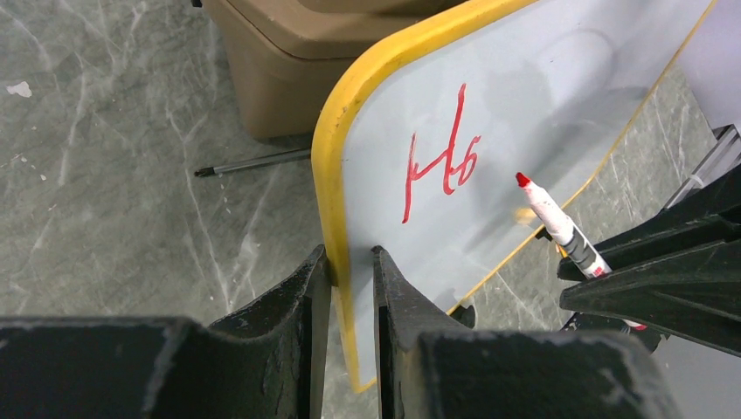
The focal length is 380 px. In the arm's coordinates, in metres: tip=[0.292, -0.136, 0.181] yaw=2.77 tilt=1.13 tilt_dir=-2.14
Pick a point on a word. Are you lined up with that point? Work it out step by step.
Word: pixel (415, 174)
Where the gripper would land, going straight down: (278, 272)
Gap right in the picture ≈ 0.009 m
Gap up in the picture ≈ 0.025 m
Picture right, in the arm's axes = (cos(yaw), sin(yaw)) = (cos(2.77), sin(2.77)) = (-0.932, 0.363)
Picture up, in the arm's axes = (-sin(yaw), cos(yaw)) = (-0.363, -0.932)
Move = gap right × picture right + gap up × picture up = 0.009 × (-0.932, 0.363) + 0.025 × (-0.363, -0.932) = (-0.017, -0.020) m
Target = tip + move = (0.292, -0.136) + (-0.017, -0.020) = (0.275, -0.156) m
Distance to move = √((-0.017)² + (-0.020)²) = 0.026 m
Lined up (within 0.02 m)? 0.026 ≥ 0.02, so no
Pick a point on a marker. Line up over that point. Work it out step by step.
Marker: pixel (562, 229)
Where the gripper would land, going straight down: (278, 272)
Gap right in the picture ≈ 0.074 m
Gap up in the picture ≈ 0.011 m
Picture right, in the arm's axes = (cos(yaw), sin(yaw)) = (cos(2.77), sin(2.77)) = (-0.932, 0.363)
Picture up, in the arm's axes = (-sin(yaw), cos(yaw)) = (-0.363, -0.932)
Move = gap right × picture right + gap up × picture up = 0.074 × (-0.932, 0.363) + 0.011 × (-0.363, -0.932) = (-0.073, 0.017) m
Target = tip + move = (0.292, -0.136) + (-0.073, 0.017) = (0.219, -0.119) m
Distance to move = √((-0.073)² + 0.017²) = 0.075 m
Lined up before the move (within 0.02 m)? 0.075 ≥ 0.02, so no
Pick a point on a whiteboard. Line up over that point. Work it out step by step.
Whiteboard: pixel (518, 100)
Where the gripper would land, going straight down: (278, 272)
Gap right in the picture ≈ 0.053 m
Gap up in the picture ≈ 0.059 m
Picture right, in the arm's axes = (cos(yaw), sin(yaw)) = (cos(2.77), sin(2.77)) = (-0.932, 0.363)
Picture up, in the arm's axes = (-sin(yaw), cos(yaw)) = (-0.363, -0.932)
Move = gap right × picture right + gap up × picture up = 0.053 × (-0.932, 0.363) + 0.059 × (-0.363, -0.932) = (-0.071, -0.036) m
Target = tip + move = (0.292, -0.136) + (-0.071, -0.036) = (0.221, -0.172) m
Distance to move = √((-0.071)² + (-0.036)²) = 0.080 m
Lined up before the move (within 0.02 m)? 0.080 ≥ 0.02, so no
